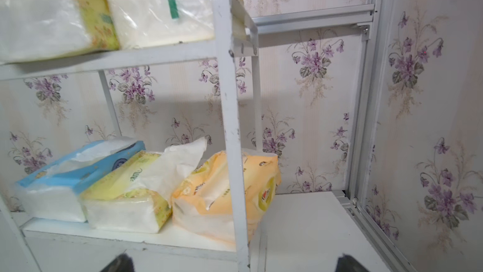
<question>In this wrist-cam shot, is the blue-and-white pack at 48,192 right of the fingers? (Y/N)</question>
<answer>N.</answer>
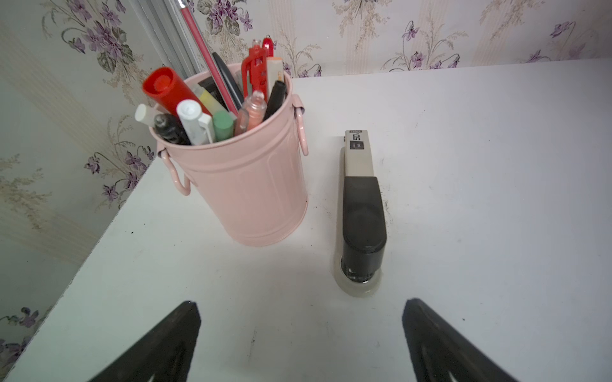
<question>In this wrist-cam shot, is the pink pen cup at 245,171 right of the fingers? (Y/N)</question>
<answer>N.</answer>
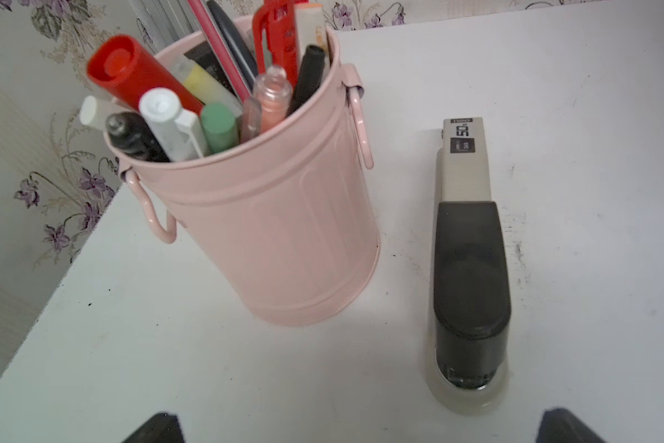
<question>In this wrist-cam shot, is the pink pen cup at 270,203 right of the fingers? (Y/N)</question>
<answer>N.</answer>
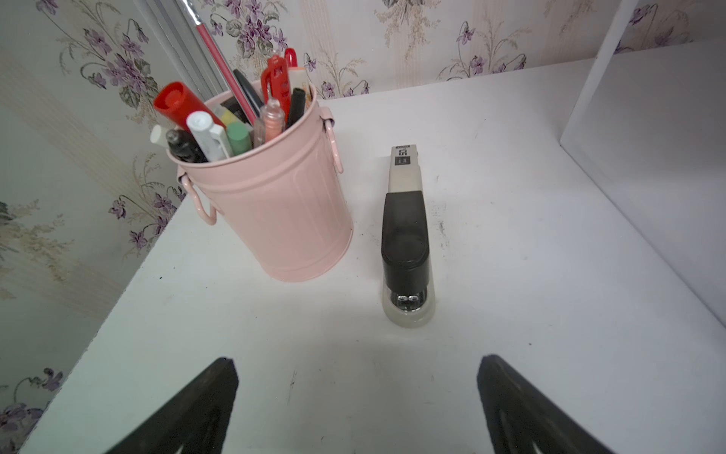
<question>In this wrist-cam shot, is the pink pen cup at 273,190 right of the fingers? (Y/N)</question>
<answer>N.</answer>
